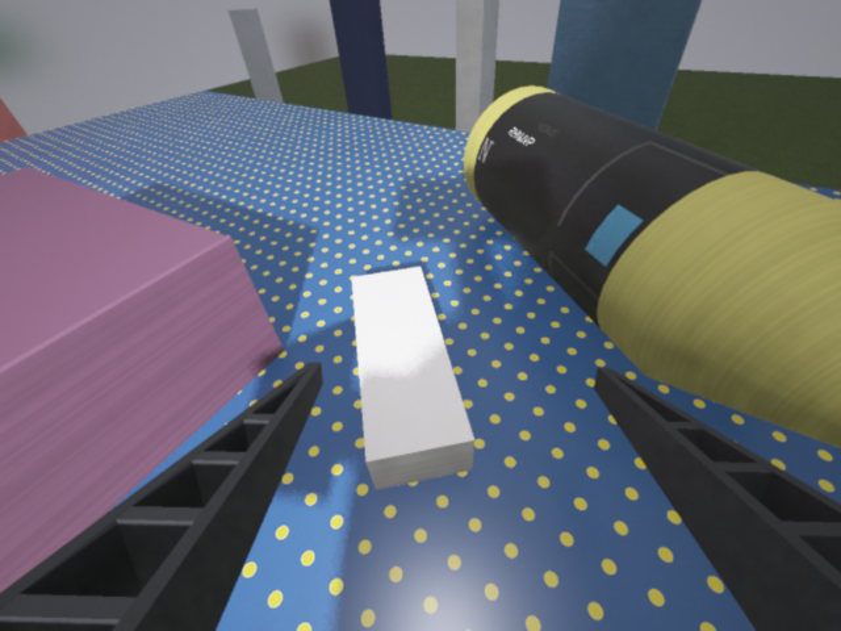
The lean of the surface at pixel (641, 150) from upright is 76 deg.
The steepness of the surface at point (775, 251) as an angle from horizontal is 38 deg.
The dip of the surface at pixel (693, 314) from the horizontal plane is 72 deg.
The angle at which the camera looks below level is 43 deg.
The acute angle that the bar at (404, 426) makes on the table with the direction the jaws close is 79 deg.
